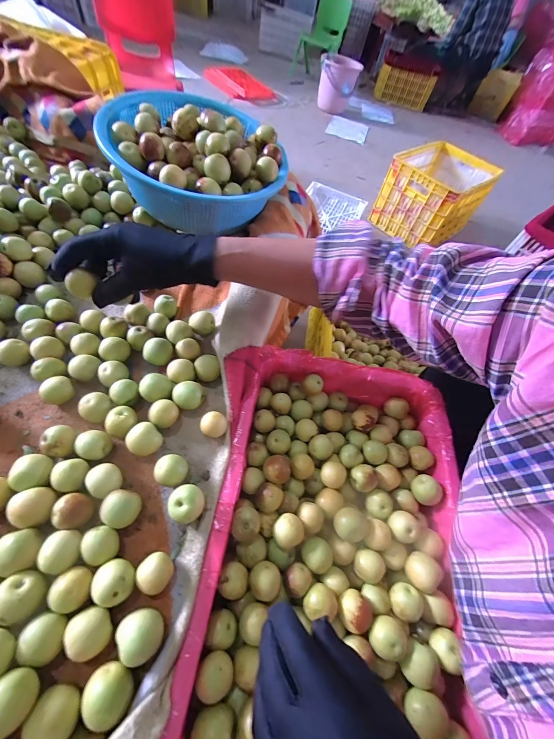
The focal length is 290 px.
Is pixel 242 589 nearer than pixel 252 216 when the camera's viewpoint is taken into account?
Yes

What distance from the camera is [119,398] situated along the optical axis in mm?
324

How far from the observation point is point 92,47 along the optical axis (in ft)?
2.234

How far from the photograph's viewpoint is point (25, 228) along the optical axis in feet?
1.472

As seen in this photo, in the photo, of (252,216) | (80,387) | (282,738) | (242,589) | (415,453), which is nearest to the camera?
(282,738)

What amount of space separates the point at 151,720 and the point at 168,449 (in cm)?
20.2

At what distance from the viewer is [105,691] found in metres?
0.204

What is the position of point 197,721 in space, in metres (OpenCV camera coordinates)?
(-0.065, 0.289, 0.235)

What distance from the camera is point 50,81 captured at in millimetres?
521

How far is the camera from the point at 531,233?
3.626 feet

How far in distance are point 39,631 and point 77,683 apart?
0.166ft

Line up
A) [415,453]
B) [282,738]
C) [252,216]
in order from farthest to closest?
[252,216]
[415,453]
[282,738]

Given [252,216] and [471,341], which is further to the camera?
[252,216]

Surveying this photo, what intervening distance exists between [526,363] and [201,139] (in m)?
0.484

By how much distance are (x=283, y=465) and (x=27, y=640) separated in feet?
0.826

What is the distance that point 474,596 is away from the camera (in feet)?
0.730

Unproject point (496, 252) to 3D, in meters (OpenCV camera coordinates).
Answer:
(0.181, -0.097, 0.237)

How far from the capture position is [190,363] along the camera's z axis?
0.363 meters

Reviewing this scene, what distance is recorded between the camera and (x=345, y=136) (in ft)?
6.919

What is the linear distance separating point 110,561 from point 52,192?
1.799ft

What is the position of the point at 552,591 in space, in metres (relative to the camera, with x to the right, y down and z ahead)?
(0.167, 0.134, 0.173)

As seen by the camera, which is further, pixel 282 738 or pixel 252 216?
pixel 252 216

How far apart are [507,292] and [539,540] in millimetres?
167
